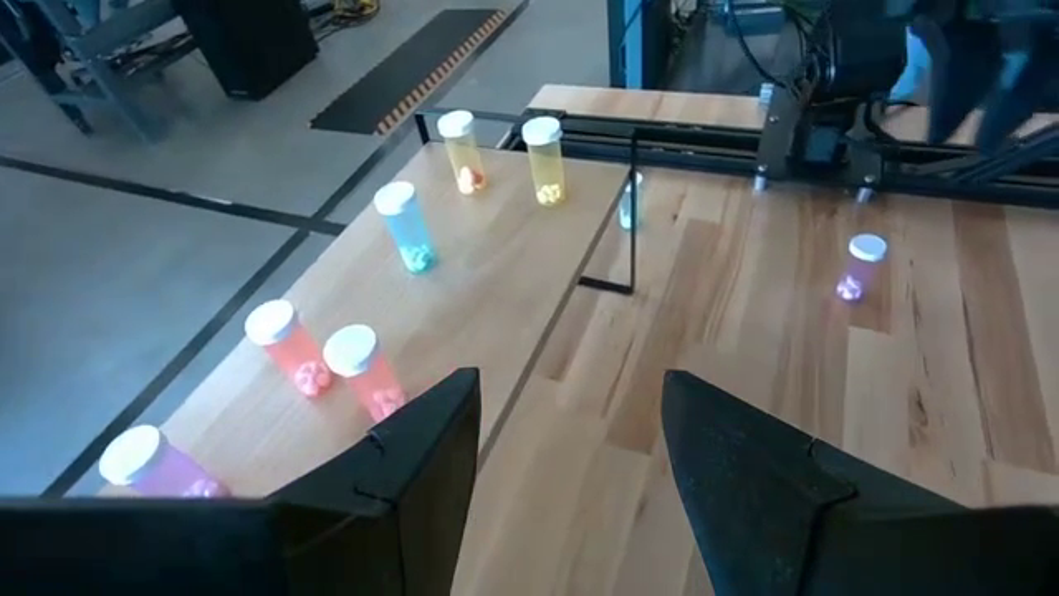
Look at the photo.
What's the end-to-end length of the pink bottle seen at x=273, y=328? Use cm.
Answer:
6.2
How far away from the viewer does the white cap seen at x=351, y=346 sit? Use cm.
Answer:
26.0
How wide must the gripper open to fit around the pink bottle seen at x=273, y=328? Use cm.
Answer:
2.3
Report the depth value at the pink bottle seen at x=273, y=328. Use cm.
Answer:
28.0
